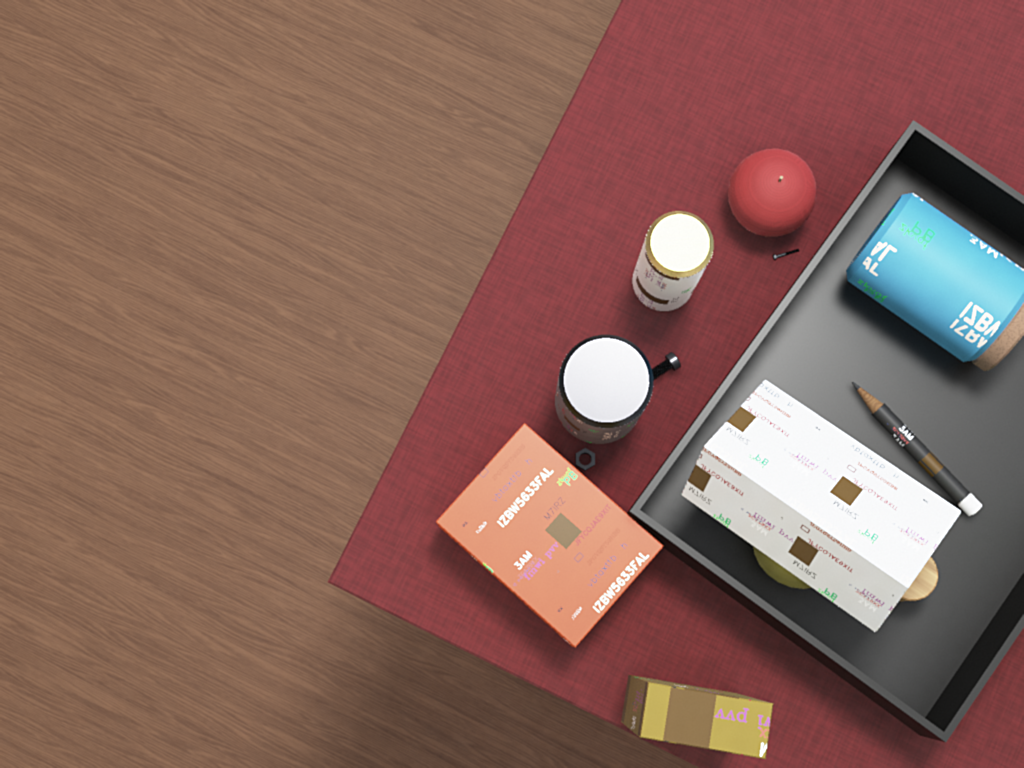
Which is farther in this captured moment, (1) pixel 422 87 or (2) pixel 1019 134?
(1) pixel 422 87

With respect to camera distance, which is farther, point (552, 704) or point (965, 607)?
point (552, 704)

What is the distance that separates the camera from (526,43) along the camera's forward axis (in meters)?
2.094

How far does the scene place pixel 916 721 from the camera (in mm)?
1171

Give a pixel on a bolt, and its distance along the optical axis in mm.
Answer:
(666, 365), 1276 mm

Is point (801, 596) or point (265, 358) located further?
point (265, 358)

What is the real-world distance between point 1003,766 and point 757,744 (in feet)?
0.963

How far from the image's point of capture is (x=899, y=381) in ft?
4.211

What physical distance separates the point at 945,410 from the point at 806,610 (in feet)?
0.681

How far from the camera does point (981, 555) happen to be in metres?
1.260

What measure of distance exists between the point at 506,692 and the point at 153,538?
19.84 inches

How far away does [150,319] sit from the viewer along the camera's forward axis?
2032 millimetres

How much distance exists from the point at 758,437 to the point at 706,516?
0.143 m

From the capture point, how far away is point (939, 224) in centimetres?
122.1

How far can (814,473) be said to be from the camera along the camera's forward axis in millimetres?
1131

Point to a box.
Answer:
(697, 716)

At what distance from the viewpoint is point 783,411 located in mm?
1165

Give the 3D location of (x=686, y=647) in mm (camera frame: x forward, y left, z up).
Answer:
(1251, -144, -218)

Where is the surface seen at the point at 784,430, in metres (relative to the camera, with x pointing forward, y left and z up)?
(1.153, -0.208, -0.035)
